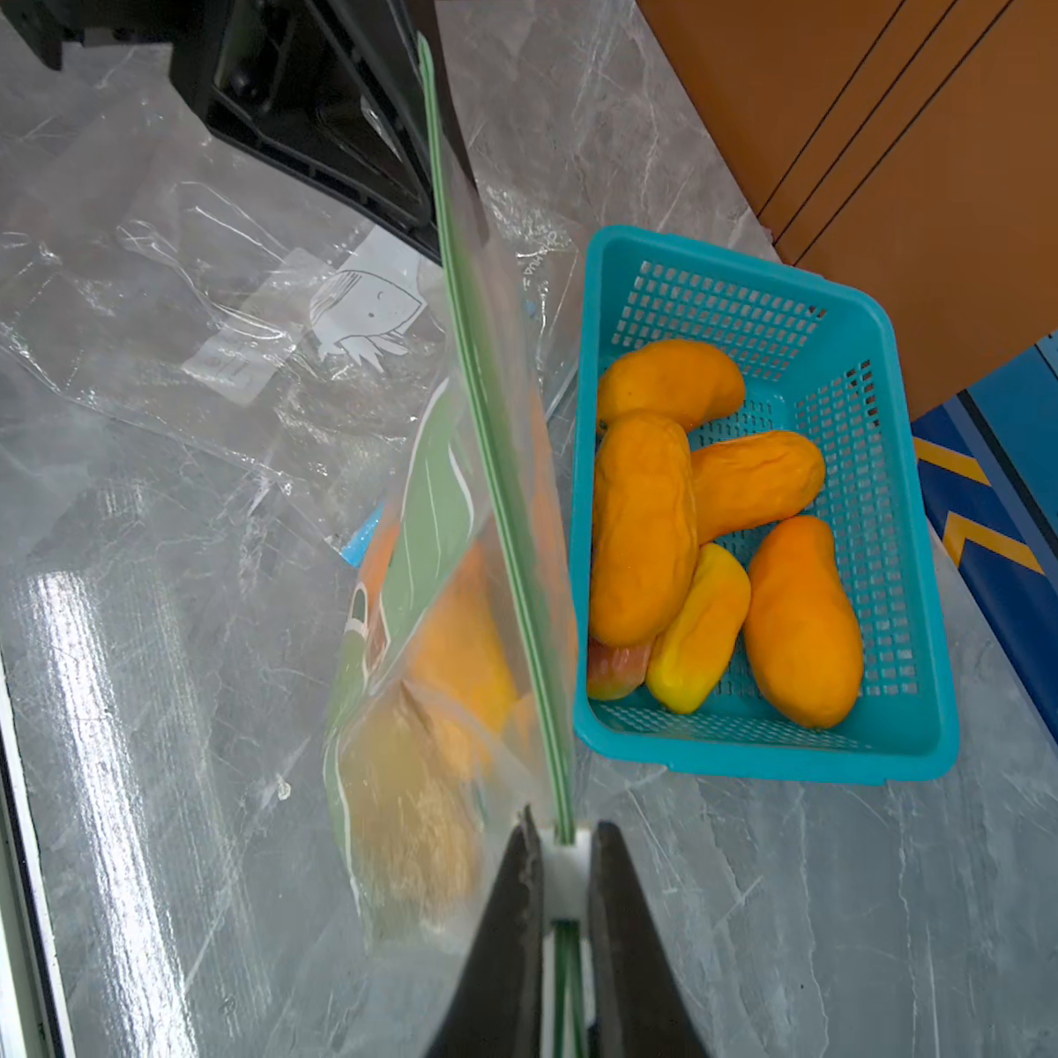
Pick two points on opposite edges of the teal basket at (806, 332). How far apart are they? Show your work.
Physical size ≈ 35.3 cm
Opposite edges: (753, 258), (767, 778)
Size in pixels = √((767 - 753)² + (778 - 258)²) = 520 px
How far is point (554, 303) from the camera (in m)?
0.526
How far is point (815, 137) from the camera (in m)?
0.584
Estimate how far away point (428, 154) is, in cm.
14.9
